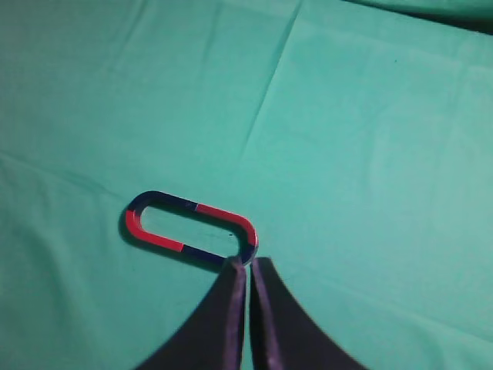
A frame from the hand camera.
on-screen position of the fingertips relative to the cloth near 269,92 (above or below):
Below.
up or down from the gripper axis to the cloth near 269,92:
Down.
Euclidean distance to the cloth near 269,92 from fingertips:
0.443 meters.
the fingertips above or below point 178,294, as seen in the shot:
Above.
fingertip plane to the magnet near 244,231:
0.312 meters.
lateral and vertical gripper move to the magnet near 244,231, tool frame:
Right 0.005 meters, then down 0.200 meters.
